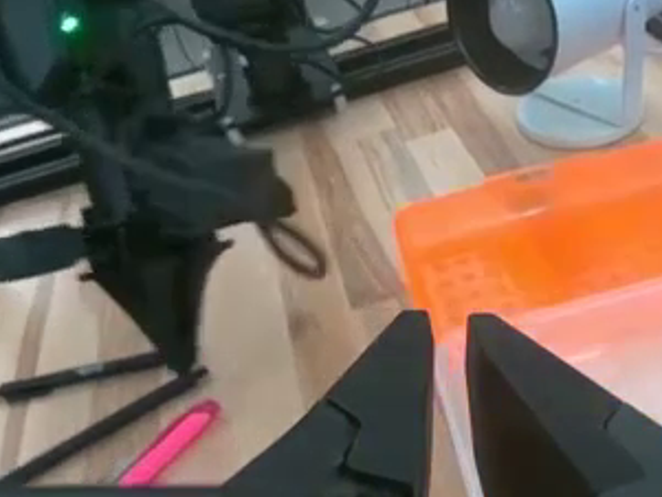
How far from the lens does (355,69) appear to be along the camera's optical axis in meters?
0.719

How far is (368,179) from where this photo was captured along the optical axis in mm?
593

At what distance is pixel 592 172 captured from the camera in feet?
1.610

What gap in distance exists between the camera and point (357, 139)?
64.7 cm

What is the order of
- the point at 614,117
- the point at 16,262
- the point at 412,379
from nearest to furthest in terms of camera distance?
the point at 412,379 < the point at 16,262 < the point at 614,117

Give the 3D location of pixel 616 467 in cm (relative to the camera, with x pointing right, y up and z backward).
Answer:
(2.5, -1.9, -6.1)

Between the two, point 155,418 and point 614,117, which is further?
point 614,117

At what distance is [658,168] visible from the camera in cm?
48.6

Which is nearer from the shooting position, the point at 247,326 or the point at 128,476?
the point at 128,476

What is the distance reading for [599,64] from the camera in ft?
2.040

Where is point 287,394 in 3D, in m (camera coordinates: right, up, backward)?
(-0.025, -0.088, -0.440)

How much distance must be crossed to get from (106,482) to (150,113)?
222 mm

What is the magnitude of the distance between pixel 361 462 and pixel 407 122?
0.606 meters

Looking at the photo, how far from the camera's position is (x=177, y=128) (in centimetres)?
39.0

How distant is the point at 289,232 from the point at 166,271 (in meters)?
0.160

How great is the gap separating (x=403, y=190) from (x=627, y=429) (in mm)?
507

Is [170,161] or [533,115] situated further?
[533,115]

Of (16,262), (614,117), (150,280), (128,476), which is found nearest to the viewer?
(16,262)

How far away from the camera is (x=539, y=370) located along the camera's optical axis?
83 millimetres

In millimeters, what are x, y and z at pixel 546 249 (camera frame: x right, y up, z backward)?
(145, -1, -472)

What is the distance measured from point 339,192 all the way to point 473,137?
126 millimetres

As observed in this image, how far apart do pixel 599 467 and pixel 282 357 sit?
1.338 feet

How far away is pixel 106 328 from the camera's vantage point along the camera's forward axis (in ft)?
1.738
